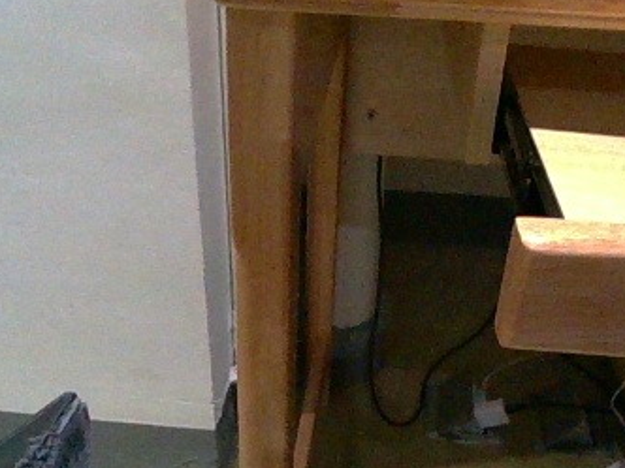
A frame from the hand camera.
Depth reading at the honey-coloured wooden desk near (266, 279)? Measure in millimeters. 476 millimetres.
What's the camera depth reading for point (272, 55)? Measure in millimeters. 396 millimetres.
What depth does the camera see point (48, 61) at? Measure in millimeters. 712 millimetres.
i need the depth for point (68, 324)
Measure in millimeters. 862 millimetres.
is point (582, 433) behind point (191, 271) depth-wise
Yes or no? Yes.
